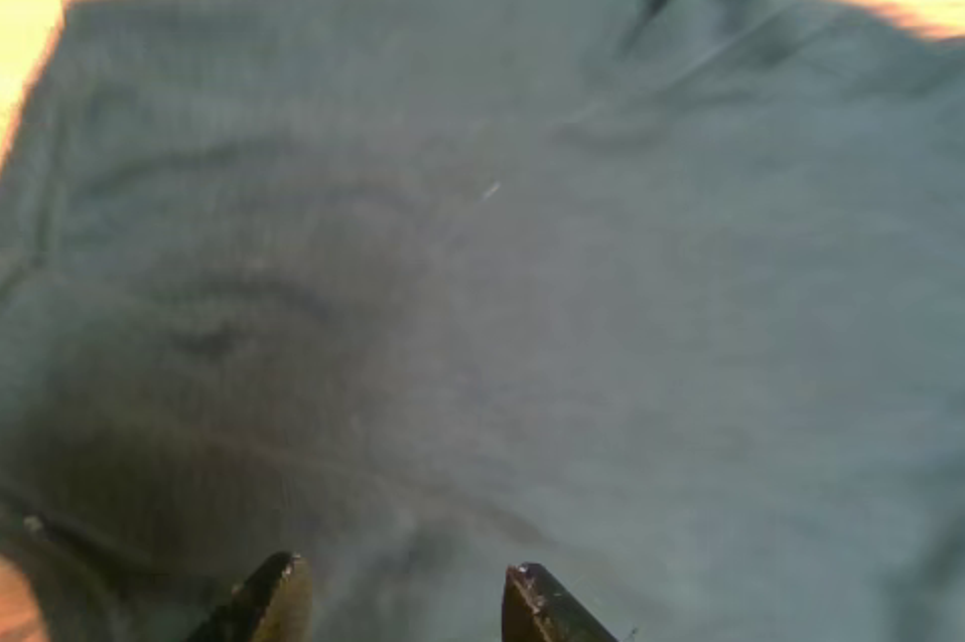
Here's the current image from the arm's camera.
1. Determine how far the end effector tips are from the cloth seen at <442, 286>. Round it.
Approximately 8 centimeters.
